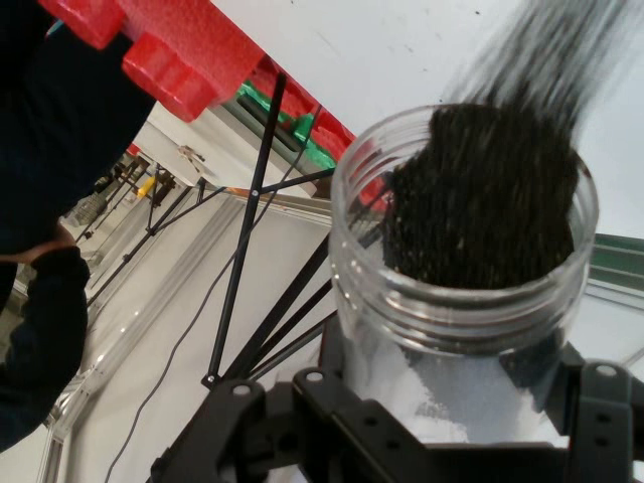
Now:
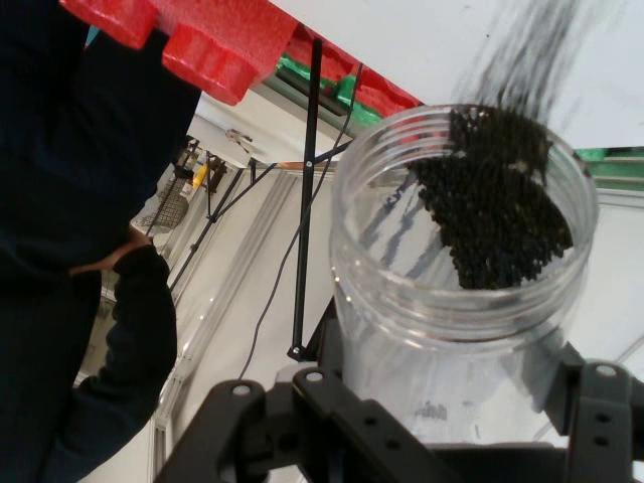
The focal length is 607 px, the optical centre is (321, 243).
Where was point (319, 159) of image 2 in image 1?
[265, 190]
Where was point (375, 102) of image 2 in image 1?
[330, 144]
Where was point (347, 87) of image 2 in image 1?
[305, 125]
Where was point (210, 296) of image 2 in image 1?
[136, 309]
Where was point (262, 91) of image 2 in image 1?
[220, 113]
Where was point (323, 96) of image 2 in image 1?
[280, 129]
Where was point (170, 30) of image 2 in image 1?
[135, 37]
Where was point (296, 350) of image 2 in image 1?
[211, 379]
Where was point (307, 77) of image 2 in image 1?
[267, 109]
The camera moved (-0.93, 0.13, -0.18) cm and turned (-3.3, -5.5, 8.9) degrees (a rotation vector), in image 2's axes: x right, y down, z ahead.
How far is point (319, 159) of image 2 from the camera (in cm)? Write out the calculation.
Match in image 1: (265, 190)
Lens distortion: small
Without the rotation = (265, 190) rotated by (3.3, 5.5, -8.9) degrees = (313, 160)
Shift in x = 313 - 319 = -6 px, too small to triangulate
Estimated depth ≈ 94.3 cm
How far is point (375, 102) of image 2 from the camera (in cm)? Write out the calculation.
Match in image 1: (330, 144)
Lens distortion: small
Without the rotation = (330, 144) rotated by (3.3, 5.5, -8.9) degrees = (370, 103)
Shift in x = 370 - 375 = -5 px, too small to triangulate
Estimated depth ≈ 108.7 cm
